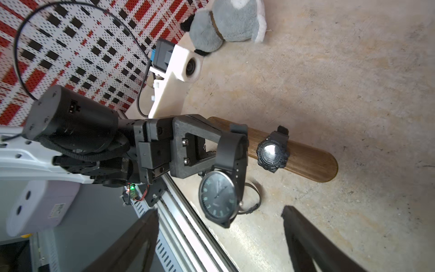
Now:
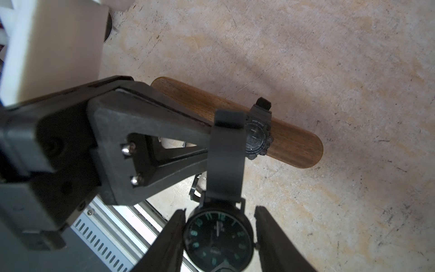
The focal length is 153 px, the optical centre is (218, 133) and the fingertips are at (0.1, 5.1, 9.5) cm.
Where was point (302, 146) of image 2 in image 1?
[317, 161]
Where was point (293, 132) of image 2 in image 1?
[307, 151]
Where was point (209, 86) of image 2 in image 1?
[245, 123]
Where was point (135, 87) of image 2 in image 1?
[194, 115]
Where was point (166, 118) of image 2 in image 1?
[203, 127]
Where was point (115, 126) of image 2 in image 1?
[181, 128]
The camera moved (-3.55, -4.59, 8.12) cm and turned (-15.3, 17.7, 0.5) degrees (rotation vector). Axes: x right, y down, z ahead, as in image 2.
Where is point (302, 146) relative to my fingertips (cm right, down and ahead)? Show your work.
In image 1: (317, 161)
Lens distortion: small
Without the rotation = (317, 161) rotated by (15.3, -17.7, -0.5) degrees = (259, 118)
Parallax in x = 259 − 302 = -43 px
Pixels from centre = 259 − 218 = 41 px
Depth = (focal length × move right − pixels from centre × move ahead) ÷ parallax = (153 × (-3.55) − 41 × 8.12) ÷ (-43) = (-543.15 − 332.92) ÷ (-43) = -876.07 ÷ (-43) = 20.4 cm
Right of the camera ≈ 11.2 cm
Down from the camera ≈ 1.5 cm
From the fingertips = (right, down, depth) − fingertips = (11.2, 1.5, 20.4) − (0.1, 5.1, 9.5) = (11.1, -3.6, 10.9) cm
Between the fingers? no
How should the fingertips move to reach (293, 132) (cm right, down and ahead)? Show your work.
In image 1: (307, 151)
Lens distortion: small
Without the rotation = (307, 151) rotated by (15.3, -17.7, -0.5) degrees = (252, 109)
Parallax in x = 252 − 293 = -41 px
Pixels from centre = 252 − 218 = 34 px
Depth = (focal length × move right − pixels from centre × move ahead) ÷ parallax = (153 × (-3.55) − 34 × 8.12) ÷ (-41) = (-543.15 − 276.08) ÷ (-41) = -819.23 ÷ (-41) = 20.0 cm
Right of the camera = (x − centre x) × depth ÷ focal length = (293 − 218) × 20.0 ÷ 153 = 9.8 cm
Down from the camera = (y − centre y) × depth ÷ focal length = (132 − 133) × 20.0 ÷ 153 = -0.1 cm
From the fingertips = (right, down, depth) − fingertips = (9.8, -0.1, 20.0) − (0.1, 5.1, 9.5) = (9.7, -5.2, 10.5) cm
Between the fingers? no
